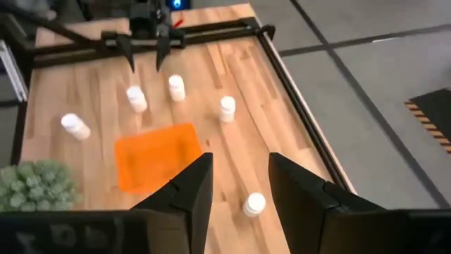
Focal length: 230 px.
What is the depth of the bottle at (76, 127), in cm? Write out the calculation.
Actual size ~ 7.5 cm
Edges: (64, 115), (86, 137)
Size in the image = sqrt((86 - 64)**2 + (137 - 115)**2) = 31 px
Distance = focal length * actual size / size in the image = 230 * 7.5 / 31 = 55.6 cm
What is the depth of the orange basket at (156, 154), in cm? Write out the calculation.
Actual size ~ 20.4 cm
Edges: (118, 169), (201, 150)
Size in the image = sqrt((201 - 118)**2 + (169 - 150)**2) = 85 px
Distance = focal length * actual size / size in the image = 230 * 20.4 / 85 = 55.2 cm
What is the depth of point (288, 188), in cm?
8.4
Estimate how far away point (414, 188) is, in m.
1.422
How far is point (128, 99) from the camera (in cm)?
65.2
